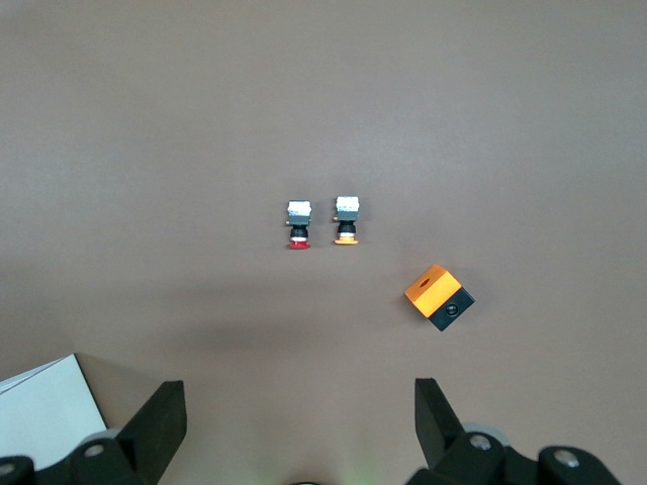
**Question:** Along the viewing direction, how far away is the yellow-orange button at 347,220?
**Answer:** 63.0 cm

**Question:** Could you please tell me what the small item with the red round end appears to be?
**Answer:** It appears to be a small push-button switch with a red cap.

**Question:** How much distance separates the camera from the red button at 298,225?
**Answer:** 64.1 cm

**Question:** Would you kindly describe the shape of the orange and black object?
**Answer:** It is a rectangular block.

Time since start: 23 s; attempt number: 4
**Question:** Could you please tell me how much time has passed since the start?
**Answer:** 23 seconds

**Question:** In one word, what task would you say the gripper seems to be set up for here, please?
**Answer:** Grasping

